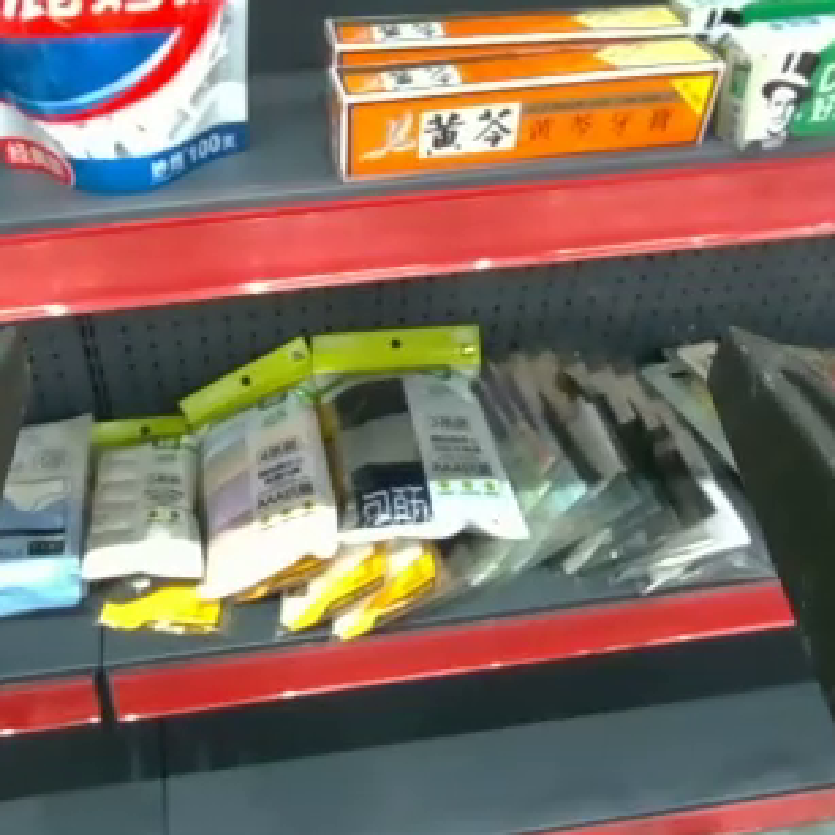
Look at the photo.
Question: To get the white pack more centred, should the arm rotate the camera a bit left?
Answer: yes

Question: If I add a logo on one half, which half makes it overlap the white pack, right or left?
Answer: left

